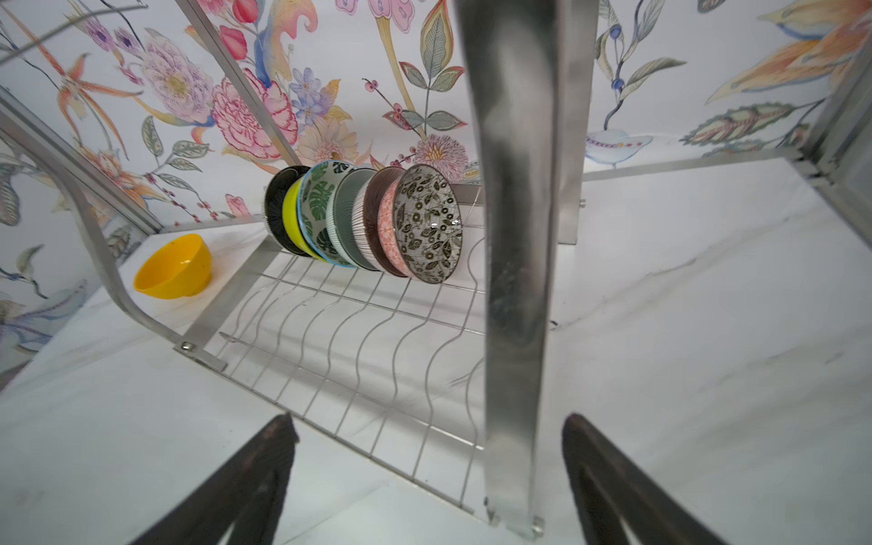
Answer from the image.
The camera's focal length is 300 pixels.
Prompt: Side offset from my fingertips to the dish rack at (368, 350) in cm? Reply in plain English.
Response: Should be 6.1 cm to the left.

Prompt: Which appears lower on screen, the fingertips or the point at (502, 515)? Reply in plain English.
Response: The point at (502, 515) is lower in the 2D image.

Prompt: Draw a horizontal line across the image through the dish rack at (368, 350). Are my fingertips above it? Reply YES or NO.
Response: NO.

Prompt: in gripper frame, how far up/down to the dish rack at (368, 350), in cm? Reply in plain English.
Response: Move the gripper 15.5 cm down.

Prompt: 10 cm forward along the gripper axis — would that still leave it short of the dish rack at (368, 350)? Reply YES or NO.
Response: YES

